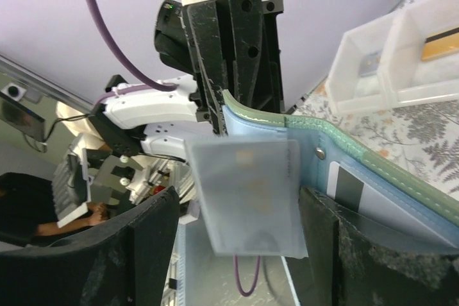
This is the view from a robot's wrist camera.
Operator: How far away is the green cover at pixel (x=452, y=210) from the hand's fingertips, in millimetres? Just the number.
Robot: 94
